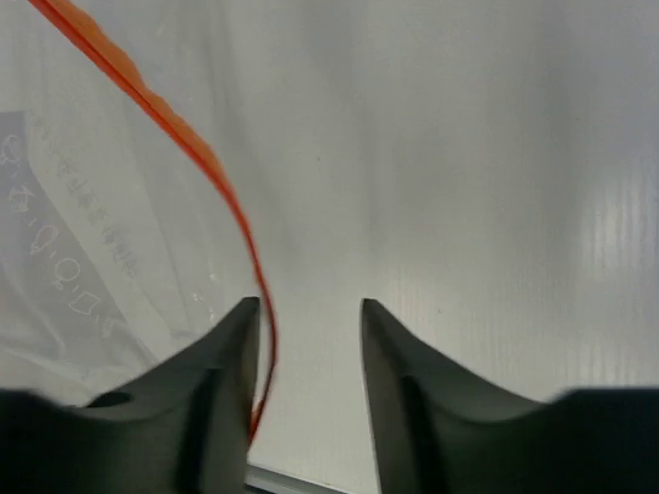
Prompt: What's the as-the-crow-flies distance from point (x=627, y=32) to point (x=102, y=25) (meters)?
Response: approx. 0.331 meters

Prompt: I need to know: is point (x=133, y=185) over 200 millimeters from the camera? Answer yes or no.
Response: yes

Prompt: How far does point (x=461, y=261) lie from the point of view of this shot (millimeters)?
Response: approx. 254 millimeters

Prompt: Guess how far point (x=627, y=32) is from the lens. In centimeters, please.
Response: approx. 20.7 centimeters

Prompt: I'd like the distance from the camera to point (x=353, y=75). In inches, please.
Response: approx. 10.4 inches

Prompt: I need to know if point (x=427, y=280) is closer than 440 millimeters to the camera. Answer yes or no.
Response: yes

